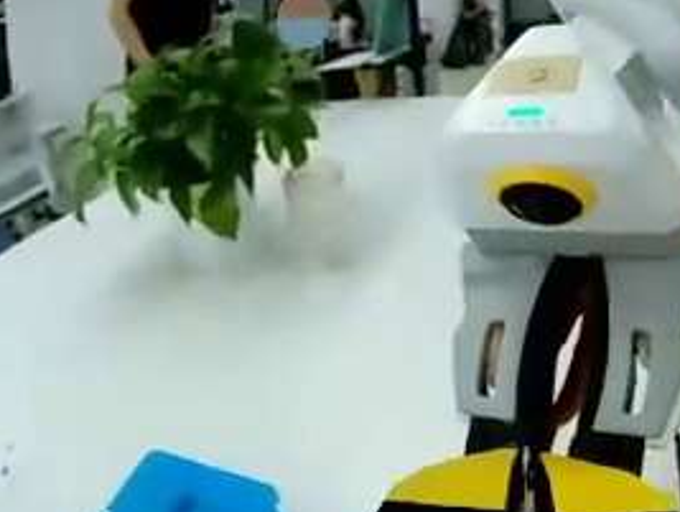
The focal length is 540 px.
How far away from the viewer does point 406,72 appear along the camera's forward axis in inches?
80.71

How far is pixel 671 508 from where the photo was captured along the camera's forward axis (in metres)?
0.071

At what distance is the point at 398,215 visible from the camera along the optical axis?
856mm

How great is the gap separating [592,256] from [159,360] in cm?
53.9

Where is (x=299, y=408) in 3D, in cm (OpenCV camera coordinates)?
(-4.4, 14.1, 49.3)

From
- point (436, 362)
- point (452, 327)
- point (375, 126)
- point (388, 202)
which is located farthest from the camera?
point (375, 126)

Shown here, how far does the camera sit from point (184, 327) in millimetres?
653

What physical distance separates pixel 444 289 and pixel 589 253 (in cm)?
48.6

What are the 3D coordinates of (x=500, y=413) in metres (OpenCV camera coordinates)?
(0.048, 0.051, 0.162)

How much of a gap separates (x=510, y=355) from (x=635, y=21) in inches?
4.33

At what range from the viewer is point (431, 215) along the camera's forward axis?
84.4cm

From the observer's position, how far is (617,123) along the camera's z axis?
0.107 metres

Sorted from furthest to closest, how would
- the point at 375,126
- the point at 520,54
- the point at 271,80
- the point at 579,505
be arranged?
the point at 375,126
the point at 271,80
the point at 520,54
the point at 579,505

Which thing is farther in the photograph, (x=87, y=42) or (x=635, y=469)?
(x=87, y=42)

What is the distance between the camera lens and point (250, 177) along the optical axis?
70.5 cm

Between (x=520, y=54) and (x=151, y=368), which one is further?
(x=151, y=368)

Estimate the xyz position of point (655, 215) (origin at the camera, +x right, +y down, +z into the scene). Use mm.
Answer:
(81, -10, 123)

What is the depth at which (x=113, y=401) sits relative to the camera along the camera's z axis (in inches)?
21.13

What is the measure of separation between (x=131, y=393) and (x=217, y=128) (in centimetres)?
31.7

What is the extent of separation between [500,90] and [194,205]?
0.616m

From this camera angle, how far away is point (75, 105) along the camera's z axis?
8.914 feet

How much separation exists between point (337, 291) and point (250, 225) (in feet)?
0.970

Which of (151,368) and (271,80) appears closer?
(151,368)
